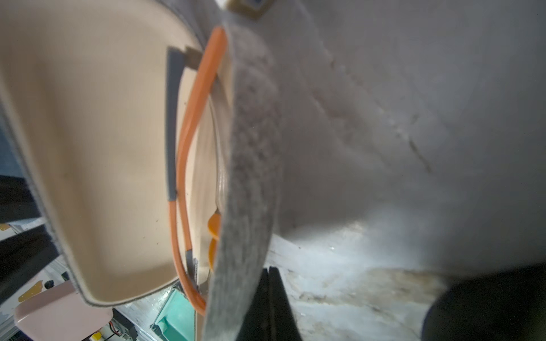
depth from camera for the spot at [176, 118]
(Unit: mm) The spot at [176, 118] sits about 73mm away.
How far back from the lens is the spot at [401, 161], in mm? 66mm from the camera.
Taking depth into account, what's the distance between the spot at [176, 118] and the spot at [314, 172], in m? My estimate is 0.058m.
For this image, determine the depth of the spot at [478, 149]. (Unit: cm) The spot at [478, 149] sits about 5.7cm away.
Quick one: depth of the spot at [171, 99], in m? I'd estimate 0.069m.
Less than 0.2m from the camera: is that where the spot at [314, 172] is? Yes.
